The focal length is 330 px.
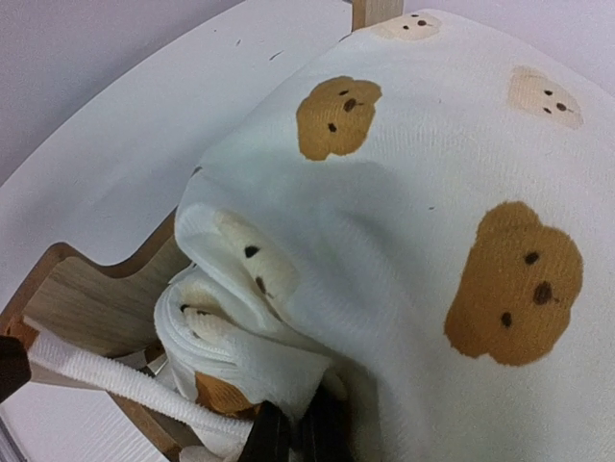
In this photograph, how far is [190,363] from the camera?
9.5 centimetres

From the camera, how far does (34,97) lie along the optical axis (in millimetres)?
303

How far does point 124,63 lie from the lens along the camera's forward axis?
38.6 cm

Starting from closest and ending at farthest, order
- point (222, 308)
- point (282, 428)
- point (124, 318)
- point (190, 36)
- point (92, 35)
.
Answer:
point (282, 428)
point (222, 308)
point (124, 318)
point (92, 35)
point (190, 36)

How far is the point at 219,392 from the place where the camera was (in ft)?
0.298

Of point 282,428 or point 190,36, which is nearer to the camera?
point 282,428

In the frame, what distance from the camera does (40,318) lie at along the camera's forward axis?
114 millimetres

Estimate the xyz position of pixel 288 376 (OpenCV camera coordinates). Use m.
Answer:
(-0.003, 0.037, 0.079)

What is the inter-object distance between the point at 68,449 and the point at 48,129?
15.37 inches

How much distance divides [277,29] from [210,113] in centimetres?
18.2

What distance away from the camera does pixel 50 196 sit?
299mm

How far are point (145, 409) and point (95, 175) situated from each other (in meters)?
0.263

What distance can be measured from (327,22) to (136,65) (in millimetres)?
279

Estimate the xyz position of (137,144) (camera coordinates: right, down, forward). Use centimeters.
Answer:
(-17.8, -9.5, 32.3)

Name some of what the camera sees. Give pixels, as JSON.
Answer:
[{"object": "quilt", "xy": [432, 192]}]

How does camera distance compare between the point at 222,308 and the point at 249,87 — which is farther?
the point at 249,87

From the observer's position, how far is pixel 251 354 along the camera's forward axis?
8.4cm

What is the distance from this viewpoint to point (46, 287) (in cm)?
11.2
